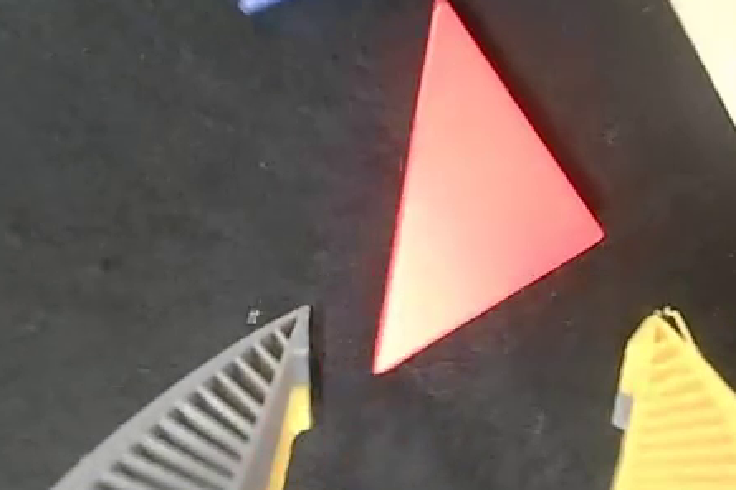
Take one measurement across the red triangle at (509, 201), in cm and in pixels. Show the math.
Actual size ≈ 4.4 cm
Opposite edges: (405, 184), (592, 216)
Size in the image = sqrt((592 - 405)^2 + (216 - 184)^2) = 190 px
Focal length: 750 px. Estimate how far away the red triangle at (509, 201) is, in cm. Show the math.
Depth = focal length * actual size / size in the image = 750 * 4.4 / 190 = 17.4 cm
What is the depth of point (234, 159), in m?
0.175
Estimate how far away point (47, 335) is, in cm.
19.6
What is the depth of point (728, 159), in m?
0.169
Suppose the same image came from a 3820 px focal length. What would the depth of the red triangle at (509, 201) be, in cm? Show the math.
Depth = focal length * actual size / size in the image = 3820 * 4.4 / 190 = 88.5 cm
